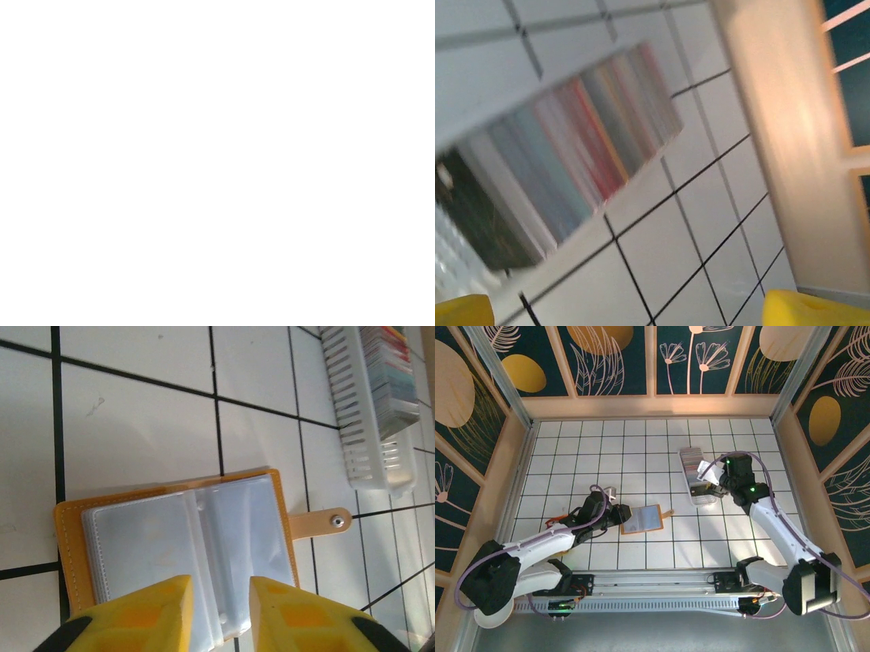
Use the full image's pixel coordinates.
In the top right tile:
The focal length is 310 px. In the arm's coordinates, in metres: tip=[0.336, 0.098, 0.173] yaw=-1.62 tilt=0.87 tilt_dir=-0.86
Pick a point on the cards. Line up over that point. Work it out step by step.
Cards: pixel (579, 151)
Where the gripper would land: (471, 260)
Error right in the image ≈ 0.054 m
Error up in the image ≈ 0.074 m
Image right, in the arm's axes = (cos(yaw), sin(yaw)) = (cos(-1.62), sin(-1.62)) = (-0.049, -0.999)
Image up, in the arm's axes = (-sin(yaw), cos(yaw)) = (0.999, -0.049)
Move = error right × image right + error up × image up = 0.054 × (-0.049, -0.999) + 0.074 × (0.999, -0.049) = (0.071, -0.058) m
Goal = tip + move = (0.336, 0.098) + (0.071, -0.058) = (0.407, 0.040) m
Distance to move = √(0.071² + (-0.058)²) = 0.092 m
Already lined up (within 0.02 m)? 0.092 ≥ 0.02, so no
